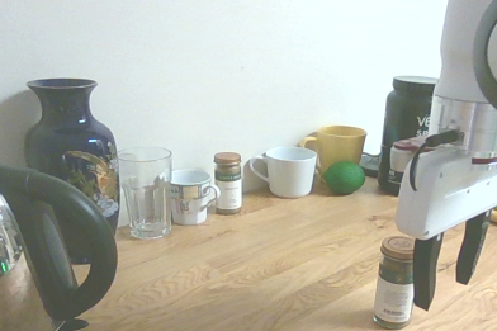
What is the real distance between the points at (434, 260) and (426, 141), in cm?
13.3
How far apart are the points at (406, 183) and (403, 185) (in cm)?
0.4
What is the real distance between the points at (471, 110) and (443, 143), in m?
0.04
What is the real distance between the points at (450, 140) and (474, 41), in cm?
11.4
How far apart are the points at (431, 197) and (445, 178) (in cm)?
2.5
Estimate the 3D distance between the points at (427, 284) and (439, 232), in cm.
6.4
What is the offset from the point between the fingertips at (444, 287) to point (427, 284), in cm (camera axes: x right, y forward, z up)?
-3.2, -4.7, 0.8
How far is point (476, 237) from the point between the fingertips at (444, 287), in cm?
6.9
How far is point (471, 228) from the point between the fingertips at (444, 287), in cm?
7.6
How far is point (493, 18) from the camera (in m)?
0.35
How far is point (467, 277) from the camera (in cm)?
60.2
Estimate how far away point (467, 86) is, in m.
0.46
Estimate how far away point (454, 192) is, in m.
0.49
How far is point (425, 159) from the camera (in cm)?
45.6
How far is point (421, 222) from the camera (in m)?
0.46
